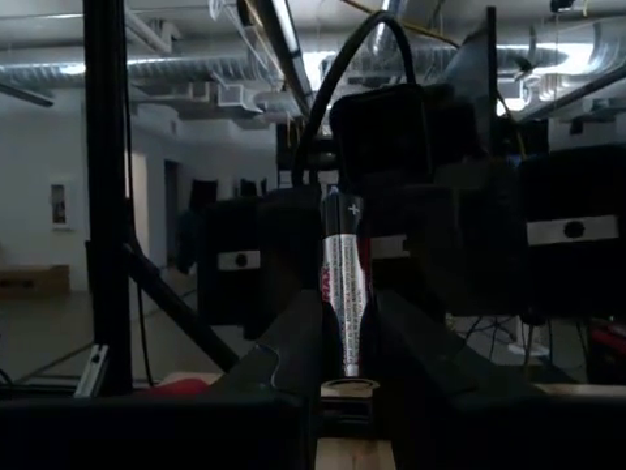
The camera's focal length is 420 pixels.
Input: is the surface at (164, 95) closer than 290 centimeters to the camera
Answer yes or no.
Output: No
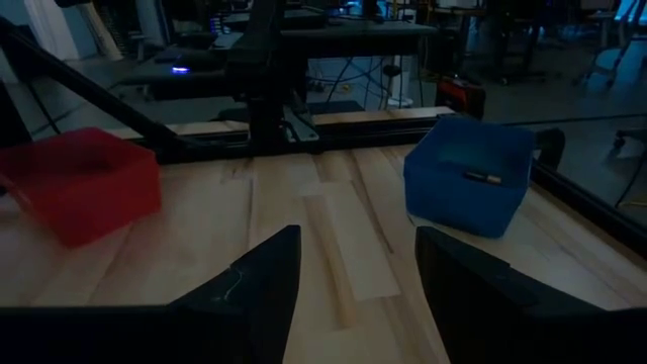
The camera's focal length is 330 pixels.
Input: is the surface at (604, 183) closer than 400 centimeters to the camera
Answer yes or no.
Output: Yes
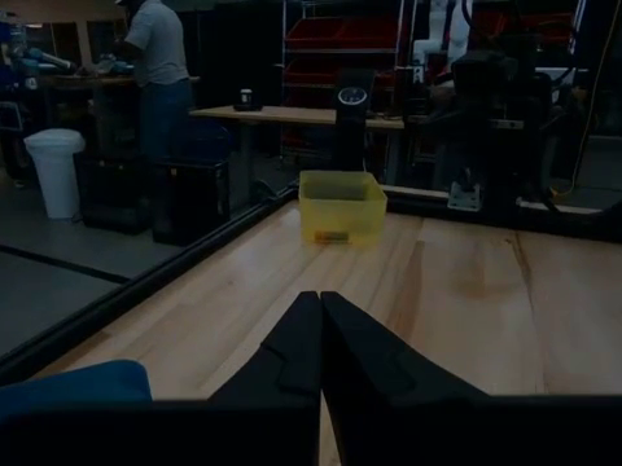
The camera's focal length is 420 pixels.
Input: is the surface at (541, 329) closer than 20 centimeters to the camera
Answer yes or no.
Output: No
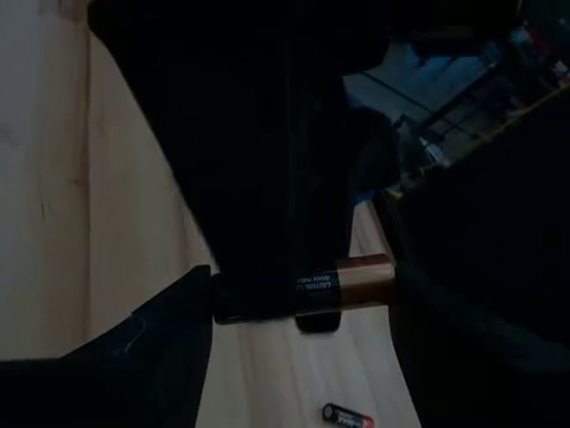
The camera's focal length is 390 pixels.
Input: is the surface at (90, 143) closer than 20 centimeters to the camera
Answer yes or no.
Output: No
